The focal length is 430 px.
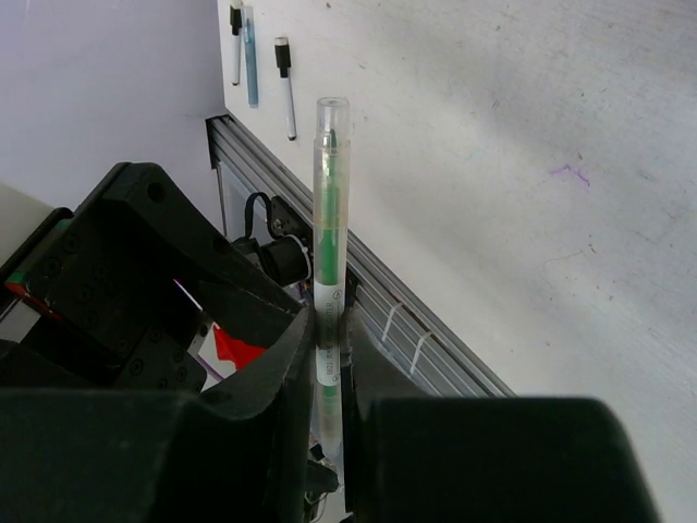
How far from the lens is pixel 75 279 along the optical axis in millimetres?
142

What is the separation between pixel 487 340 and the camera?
368 millimetres

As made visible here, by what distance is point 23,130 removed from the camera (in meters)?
0.57

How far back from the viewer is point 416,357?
0.47 metres

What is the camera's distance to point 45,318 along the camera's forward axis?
0.14 metres

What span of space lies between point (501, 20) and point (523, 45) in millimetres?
22

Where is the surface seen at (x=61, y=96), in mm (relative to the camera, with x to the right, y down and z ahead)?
(-391, -233, 574)

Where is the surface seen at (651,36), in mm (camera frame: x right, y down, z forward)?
(145, -111, 202)

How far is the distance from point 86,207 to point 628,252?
10.75 inches

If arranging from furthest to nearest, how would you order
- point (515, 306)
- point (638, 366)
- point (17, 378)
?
point (515, 306) → point (638, 366) → point (17, 378)

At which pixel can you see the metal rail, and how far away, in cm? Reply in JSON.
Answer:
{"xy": [413, 338], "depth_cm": 46.7}

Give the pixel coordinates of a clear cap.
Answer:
(333, 114)

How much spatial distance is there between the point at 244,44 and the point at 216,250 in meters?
0.46

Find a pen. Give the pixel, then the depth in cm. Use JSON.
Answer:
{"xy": [330, 207], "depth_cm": 11.7}

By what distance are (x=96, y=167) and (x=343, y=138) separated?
0.69m

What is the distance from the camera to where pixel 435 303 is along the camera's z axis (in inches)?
16.10

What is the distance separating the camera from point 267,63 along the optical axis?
1.673 ft

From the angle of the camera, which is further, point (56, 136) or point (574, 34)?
point (56, 136)

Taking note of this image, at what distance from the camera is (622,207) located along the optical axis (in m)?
0.24

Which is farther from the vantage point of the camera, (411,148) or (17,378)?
(411,148)
